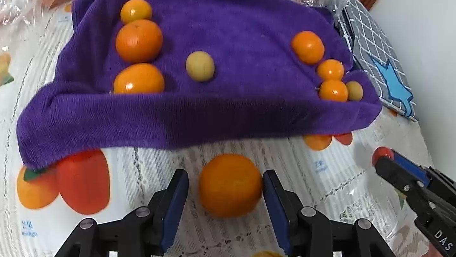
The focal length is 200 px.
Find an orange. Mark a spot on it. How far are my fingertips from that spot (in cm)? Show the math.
Where the fingertips would meet: pixel (224, 175), depth ≈ 13.1 cm
Orange: pixel (230, 185), depth ≈ 10.2 cm
Forward = object depth - fingertip depth = 10.2 - 13.1 = -2.9 cm
Right of the fingertips ≈ 0.3 cm
Down from the fingertips ≈ -0.2 cm
Straight-line distance = √(forward² + right² + down²) = √((-2.9)² + 0.3² + (-0.2)²) = 2.9 cm
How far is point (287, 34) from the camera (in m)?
0.254
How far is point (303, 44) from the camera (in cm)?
19.8
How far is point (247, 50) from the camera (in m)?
0.204
